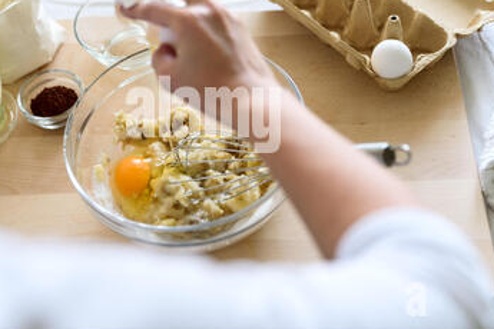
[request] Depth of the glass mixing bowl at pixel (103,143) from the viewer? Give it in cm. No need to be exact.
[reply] 96
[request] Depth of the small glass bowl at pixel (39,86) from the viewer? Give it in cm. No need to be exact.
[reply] 101
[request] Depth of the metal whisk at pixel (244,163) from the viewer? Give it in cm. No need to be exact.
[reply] 90
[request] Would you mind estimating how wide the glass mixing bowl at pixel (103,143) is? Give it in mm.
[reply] 231
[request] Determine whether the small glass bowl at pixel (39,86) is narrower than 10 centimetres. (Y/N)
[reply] Y.
